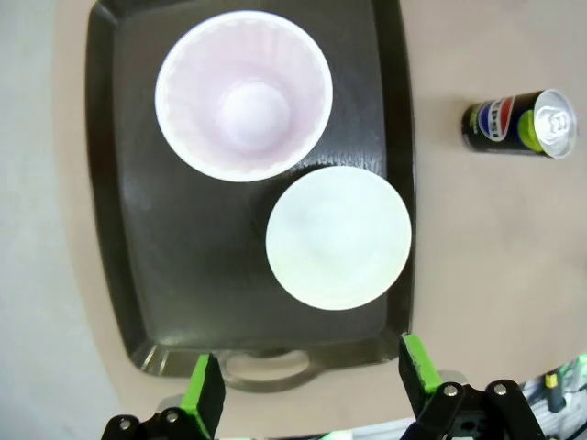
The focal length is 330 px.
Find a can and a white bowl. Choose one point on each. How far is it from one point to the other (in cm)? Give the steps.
Can: pixel (535, 123), depth ~ 18.3 cm
White bowl: pixel (339, 237), depth ~ 28.6 cm
Offset across the image ~ 15.6 cm
Depth offset = 28.6 - 18.3 = 10.3 cm
Distance = sqrt(offset across the image**2 + depth offset**2) = sqrt(15.6**2 + 10.3**2) = 18.7 cm
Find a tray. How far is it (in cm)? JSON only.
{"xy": [194, 288], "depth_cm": 29.4}
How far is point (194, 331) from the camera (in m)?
0.30
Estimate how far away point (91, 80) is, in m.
0.24
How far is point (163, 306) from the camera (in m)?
0.29
